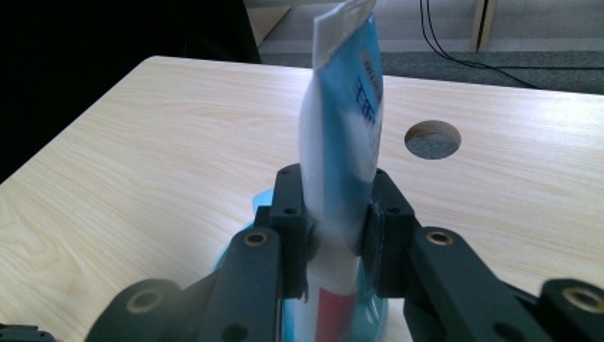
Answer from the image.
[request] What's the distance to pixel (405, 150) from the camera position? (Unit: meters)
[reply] 0.293 meters
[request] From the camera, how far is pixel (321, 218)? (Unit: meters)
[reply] 0.081 meters
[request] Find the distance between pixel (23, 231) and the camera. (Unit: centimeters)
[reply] 38.3 centimeters
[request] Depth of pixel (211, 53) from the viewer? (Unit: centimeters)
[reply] 147.6 centimeters
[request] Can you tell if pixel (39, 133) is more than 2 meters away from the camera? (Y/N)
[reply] N
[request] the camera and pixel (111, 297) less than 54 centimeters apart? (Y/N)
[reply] Y
